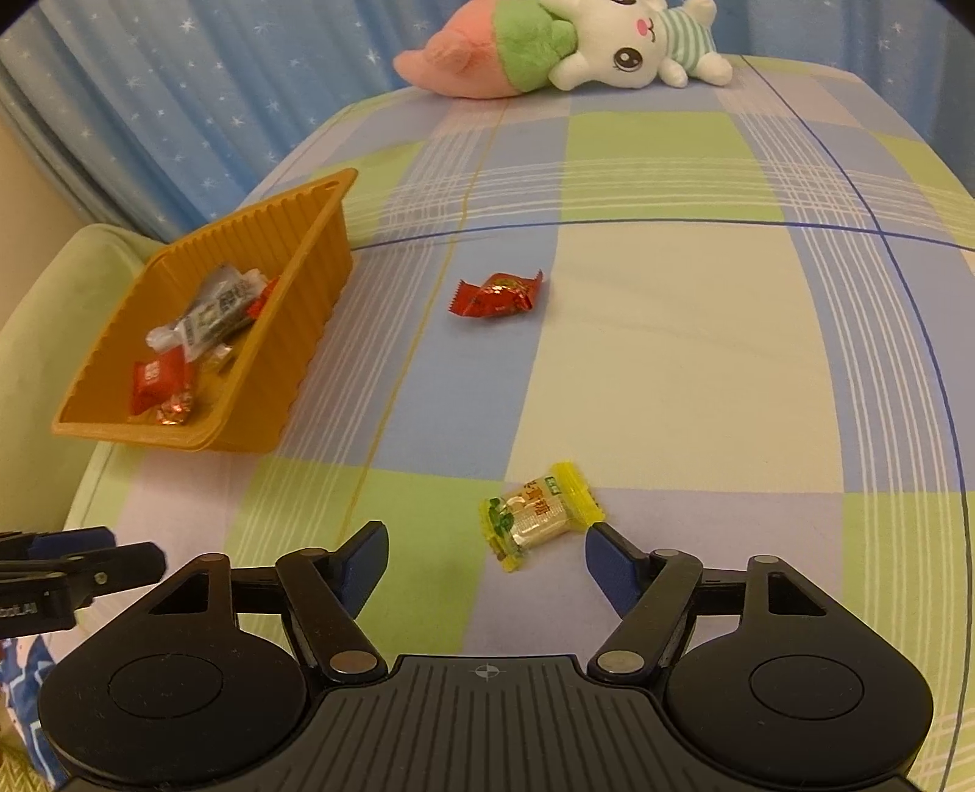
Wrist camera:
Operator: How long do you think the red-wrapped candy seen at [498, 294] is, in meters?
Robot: 0.046 meters
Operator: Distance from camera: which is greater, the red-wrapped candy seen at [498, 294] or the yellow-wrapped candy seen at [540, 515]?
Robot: The red-wrapped candy
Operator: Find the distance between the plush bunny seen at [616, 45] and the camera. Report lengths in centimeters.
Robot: 31.3 centimeters
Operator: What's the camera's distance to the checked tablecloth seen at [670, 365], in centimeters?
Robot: 19.9 centimeters
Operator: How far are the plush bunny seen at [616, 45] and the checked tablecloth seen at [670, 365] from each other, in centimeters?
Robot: 35.7 centimeters
